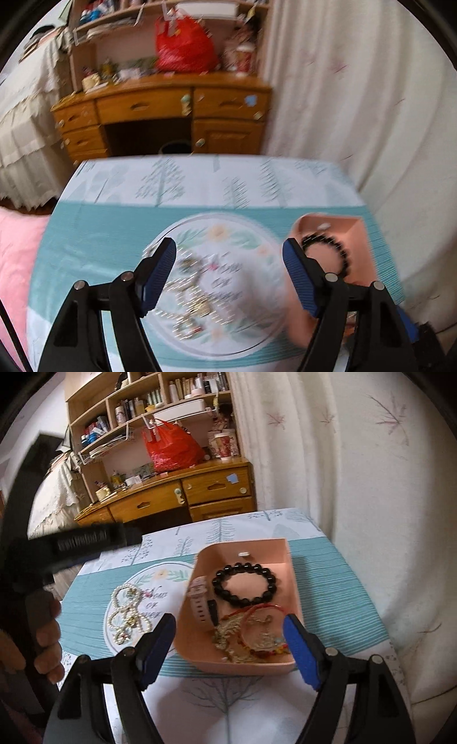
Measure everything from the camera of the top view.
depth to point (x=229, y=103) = 28.9 inches.
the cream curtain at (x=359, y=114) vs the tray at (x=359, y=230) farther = The cream curtain.
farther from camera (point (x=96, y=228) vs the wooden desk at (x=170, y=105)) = The wooden desk at (x=170, y=105).
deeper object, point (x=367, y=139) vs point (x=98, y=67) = Point (x=98, y=67).
